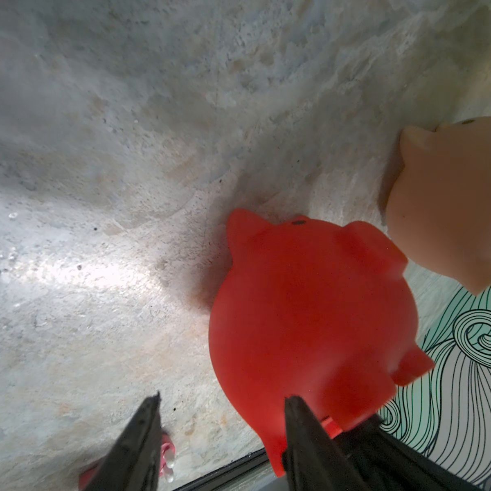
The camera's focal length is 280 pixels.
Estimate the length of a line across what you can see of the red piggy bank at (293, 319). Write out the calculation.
True span ≈ 10.7 cm
Edge pixels: (214, 370), (400, 252)
Apparent span = √((400 - 214)² + (370 - 252)²) = 220 px
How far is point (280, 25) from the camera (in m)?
0.13
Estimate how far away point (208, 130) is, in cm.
13.4
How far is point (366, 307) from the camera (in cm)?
11.8
